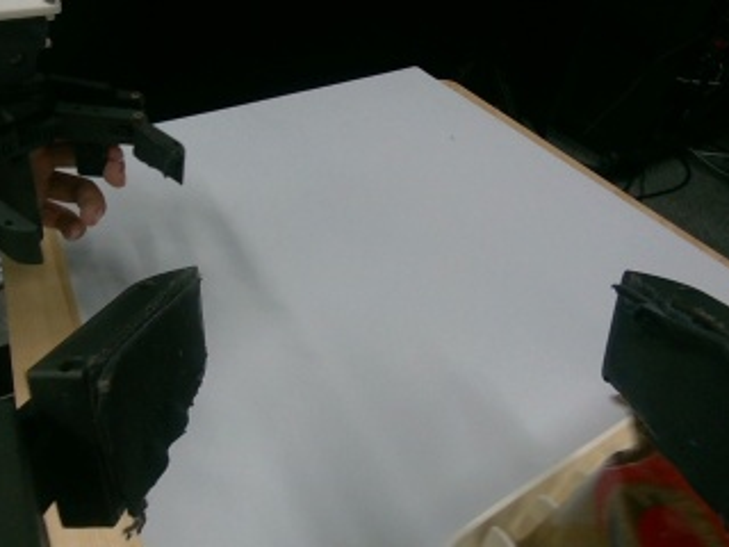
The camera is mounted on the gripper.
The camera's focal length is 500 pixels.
Give me the range from the camera to point (657,172). (Unit: centimetres)
=> 170.2 cm
From the camera, how far is point (721,103)? (Unit: centimetres)
=> 164.4 cm
What's farther from the viewpoint: point (397,486) or point (598,395)?
=> point (598,395)
Is it point (661,169) or point (162,245) that's farther from the camera?
=> point (661,169)
Along the viewing direction, how far away is point (37,94)? (Unit: centimetres)
=> 27.9 cm
